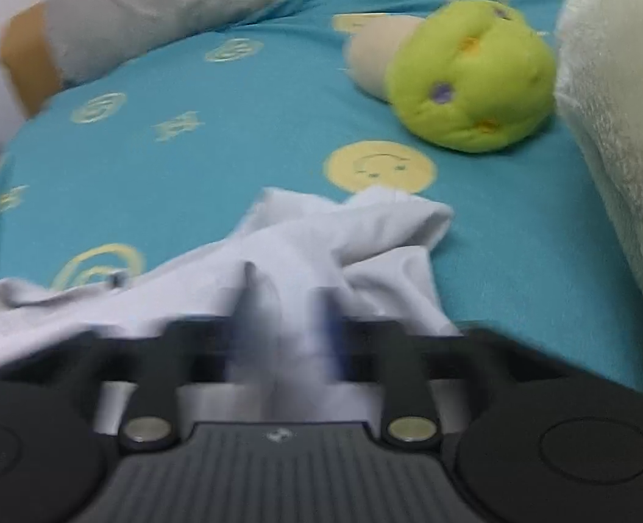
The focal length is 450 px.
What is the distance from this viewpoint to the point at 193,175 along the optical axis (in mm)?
334

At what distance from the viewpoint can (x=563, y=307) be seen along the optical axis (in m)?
0.18

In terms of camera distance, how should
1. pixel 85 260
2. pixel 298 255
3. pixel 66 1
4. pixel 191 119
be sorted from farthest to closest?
pixel 66 1 > pixel 191 119 > pixel 85 260 > pixel 298 255

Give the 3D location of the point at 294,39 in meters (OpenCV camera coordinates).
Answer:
(-0.032, -0.283, 0.534)

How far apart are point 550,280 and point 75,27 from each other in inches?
30.16

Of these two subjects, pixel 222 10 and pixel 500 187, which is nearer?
pixel 500 187

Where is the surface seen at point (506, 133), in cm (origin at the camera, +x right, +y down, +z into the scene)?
(12.6, -8.1, 27.9)

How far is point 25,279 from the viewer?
0.28 m

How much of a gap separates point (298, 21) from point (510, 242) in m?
0.51

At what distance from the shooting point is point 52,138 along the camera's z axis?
1.618ft

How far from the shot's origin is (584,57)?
0.13 meters

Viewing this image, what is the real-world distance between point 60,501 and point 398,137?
12.21 inches

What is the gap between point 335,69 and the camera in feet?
1.41

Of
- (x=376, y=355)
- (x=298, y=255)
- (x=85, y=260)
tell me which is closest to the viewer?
(x=376, y=355)

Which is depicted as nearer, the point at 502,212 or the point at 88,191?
the point at 502,212

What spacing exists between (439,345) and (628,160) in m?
0.09

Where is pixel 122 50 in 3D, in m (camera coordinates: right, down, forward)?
(-0.323, -0.338, 0.630)

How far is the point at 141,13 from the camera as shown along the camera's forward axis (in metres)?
0.60

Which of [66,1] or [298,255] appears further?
[66,1]

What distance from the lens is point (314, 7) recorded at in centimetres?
59.8

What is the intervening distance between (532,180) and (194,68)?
0.45m

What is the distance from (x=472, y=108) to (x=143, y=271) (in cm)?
23.4

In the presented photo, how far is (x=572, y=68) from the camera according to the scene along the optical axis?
0.13 metres
